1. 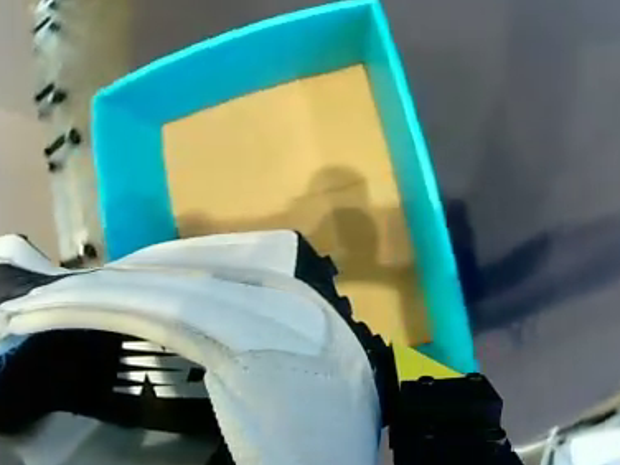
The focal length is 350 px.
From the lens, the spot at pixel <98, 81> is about 17.5 in away.
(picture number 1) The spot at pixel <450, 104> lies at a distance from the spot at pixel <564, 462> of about 63.9 in.
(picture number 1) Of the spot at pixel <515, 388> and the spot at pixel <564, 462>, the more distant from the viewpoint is the spot at pixel <564, 462>.
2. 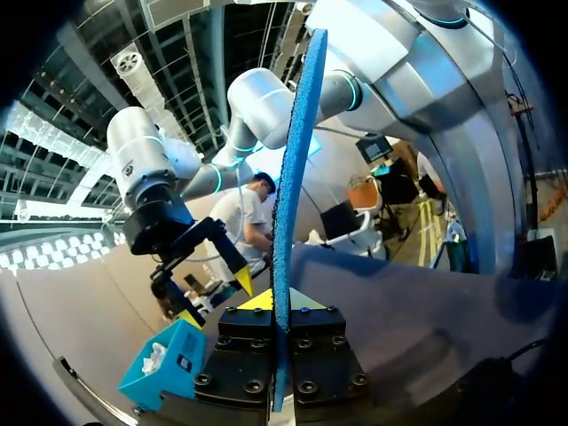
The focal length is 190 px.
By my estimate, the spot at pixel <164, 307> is 71.1 in from the camera.
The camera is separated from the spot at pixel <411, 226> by 64.8 in.
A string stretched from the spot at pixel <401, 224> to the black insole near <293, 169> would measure 87.4 in.
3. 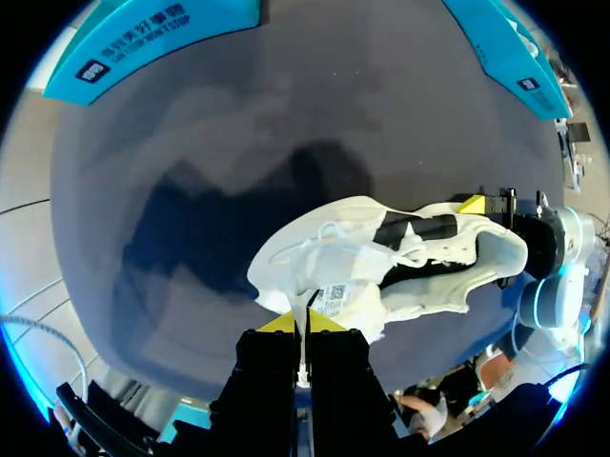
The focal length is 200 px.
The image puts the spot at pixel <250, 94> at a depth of 7.1 in.
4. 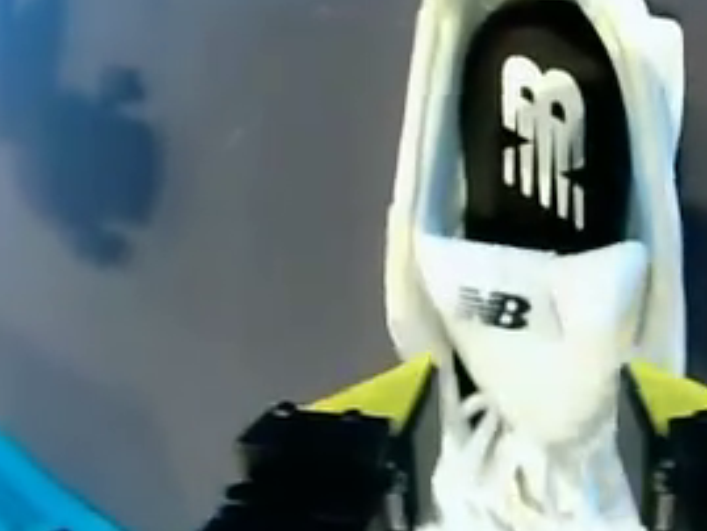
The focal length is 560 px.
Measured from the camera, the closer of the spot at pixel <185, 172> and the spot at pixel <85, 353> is the spot at pixel <185, 172>.
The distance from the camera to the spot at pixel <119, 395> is 15.3 in.
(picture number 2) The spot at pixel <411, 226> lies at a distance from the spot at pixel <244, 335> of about 82.5 in.
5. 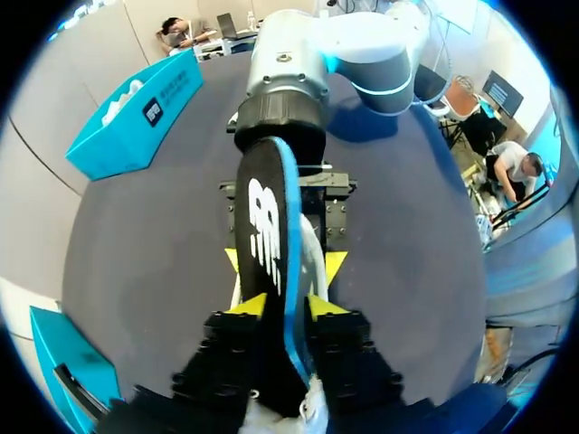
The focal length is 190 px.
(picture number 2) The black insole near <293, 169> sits 2.6 in from the camera.
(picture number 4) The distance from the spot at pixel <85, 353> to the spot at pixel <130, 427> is 2.6 in.
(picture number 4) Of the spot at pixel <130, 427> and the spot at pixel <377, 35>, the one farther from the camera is the spot at pixel <130, 427>.
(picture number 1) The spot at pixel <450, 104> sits 15.1 in from the camera.
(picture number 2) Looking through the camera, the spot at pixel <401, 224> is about 72.0 in away.
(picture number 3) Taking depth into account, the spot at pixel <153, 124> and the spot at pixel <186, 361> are 14.6 in apart.
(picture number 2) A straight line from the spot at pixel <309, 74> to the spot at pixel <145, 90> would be 193.3 in long.
